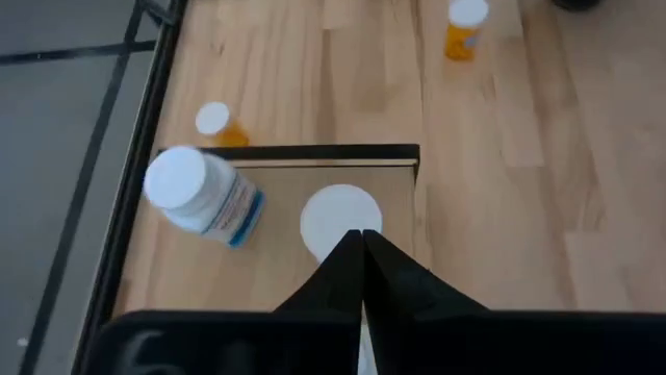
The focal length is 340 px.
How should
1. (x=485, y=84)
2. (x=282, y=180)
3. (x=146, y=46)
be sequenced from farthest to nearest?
(x=146, y=46)
(x=485, y=84)
(x=282, y=180)

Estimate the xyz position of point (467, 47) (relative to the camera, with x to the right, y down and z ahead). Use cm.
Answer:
(17.0, -18.3, 42.9)

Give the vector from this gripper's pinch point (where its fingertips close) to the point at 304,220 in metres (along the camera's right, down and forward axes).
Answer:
(-0.027, -0.002, 0.078)

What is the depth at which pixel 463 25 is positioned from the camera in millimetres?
395

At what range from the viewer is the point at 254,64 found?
511mm

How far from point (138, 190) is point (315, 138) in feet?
0.84

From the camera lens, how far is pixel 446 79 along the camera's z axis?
0.45m

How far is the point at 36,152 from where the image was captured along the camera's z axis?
1.63 metres

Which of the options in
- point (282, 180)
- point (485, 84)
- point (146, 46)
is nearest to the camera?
point (282, 180)

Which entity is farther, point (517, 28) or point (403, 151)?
point (517, 28)

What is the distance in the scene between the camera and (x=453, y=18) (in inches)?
15.68

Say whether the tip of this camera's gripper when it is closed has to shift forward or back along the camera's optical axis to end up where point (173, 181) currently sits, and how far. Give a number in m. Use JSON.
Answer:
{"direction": "forward", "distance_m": 0.081}

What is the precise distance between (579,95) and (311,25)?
379 mm

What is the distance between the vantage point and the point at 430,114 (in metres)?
0.43

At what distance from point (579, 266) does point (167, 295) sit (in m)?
0.39

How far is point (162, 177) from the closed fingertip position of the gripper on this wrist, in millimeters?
139

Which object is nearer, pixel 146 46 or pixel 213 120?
pixel 213 120

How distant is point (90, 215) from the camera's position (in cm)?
146.1

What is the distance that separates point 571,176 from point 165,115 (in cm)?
54.8

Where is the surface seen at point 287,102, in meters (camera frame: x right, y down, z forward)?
(-0.067, -0.124, 0.477)

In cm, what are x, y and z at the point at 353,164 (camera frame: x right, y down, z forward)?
(1.4, -2.0, 26.1)

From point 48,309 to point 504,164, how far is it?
1.74 metres

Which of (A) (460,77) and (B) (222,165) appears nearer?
(B) (222,165)

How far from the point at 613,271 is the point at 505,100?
0.22 meters

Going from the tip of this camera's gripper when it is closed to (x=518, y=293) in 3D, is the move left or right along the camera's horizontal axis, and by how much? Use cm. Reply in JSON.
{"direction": "right", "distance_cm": 18.1}

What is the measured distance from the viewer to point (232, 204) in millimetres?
220

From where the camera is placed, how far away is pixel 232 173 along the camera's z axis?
0.22 meters
